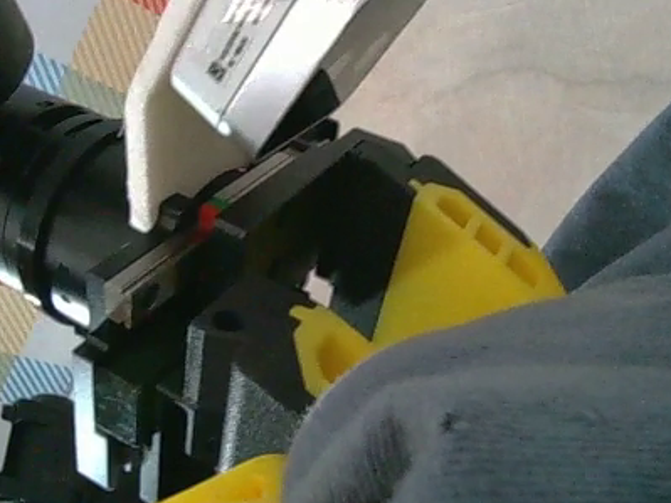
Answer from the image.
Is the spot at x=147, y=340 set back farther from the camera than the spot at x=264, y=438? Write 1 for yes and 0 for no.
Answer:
1
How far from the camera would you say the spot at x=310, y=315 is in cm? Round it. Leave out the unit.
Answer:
13
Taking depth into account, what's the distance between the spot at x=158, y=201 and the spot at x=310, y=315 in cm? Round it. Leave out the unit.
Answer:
5
